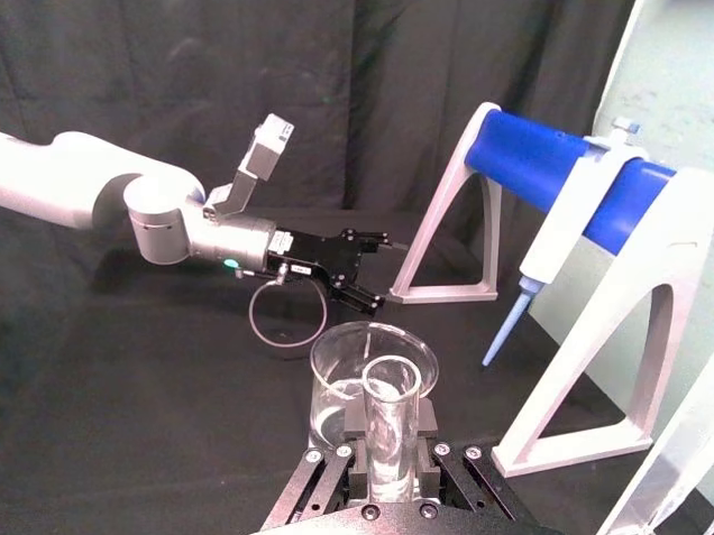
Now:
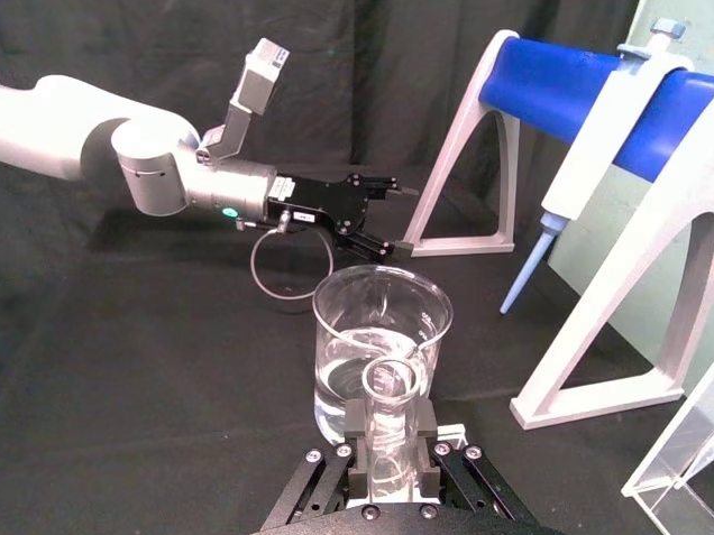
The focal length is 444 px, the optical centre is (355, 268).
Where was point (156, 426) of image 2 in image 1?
[156, 472]
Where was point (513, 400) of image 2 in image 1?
[494, 449]
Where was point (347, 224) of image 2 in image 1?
[341, 278]
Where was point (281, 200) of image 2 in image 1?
[280, 253]
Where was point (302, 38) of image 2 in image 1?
[301, 94]
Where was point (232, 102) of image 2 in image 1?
[240, 169]
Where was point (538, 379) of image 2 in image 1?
[518, 427]
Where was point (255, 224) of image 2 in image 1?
[253, 273]
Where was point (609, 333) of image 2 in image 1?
[585, 382]
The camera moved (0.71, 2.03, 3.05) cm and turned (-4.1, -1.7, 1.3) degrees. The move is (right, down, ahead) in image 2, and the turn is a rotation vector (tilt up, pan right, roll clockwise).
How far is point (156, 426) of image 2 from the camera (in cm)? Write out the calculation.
In image 1: (156, 472)
Lens distortion: small
With the camera's turn undone = (156, 472) rotated by (4.1, 1.7, -1.3) degrees = (181, 437)
Shift in x = 181 − 156 = 25 px
Pixels from centre = 181 − 355 = -174 px
Depth = (focal length × move right − pixels from centre × move ahead) / shift = (444 × 0.71 − (-174) × 3.05) / 25 = (315.24 − (-530.7)) / 25 = 845.94 / 25 = 33.8 cm
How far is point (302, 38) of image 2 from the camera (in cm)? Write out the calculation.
In image 1: (301, 94)
Lens distortion: small
With the camera's turn undone = (301, 94) rotated by (4.1, 1.7, -1.3) degrees = (308, 58)
Shift in y = 58 − 38 = 20 px
Pixels from centre = 58 − 268 = -210 px
Depth = (focal length × move down − pixels from centre × move ahead) / shift = (444 × 2.03 − (-210) × 3.05) / 20 = (901.32 − (-640.5)) / 20 = 1541.82 / 20 = 77.1 cm
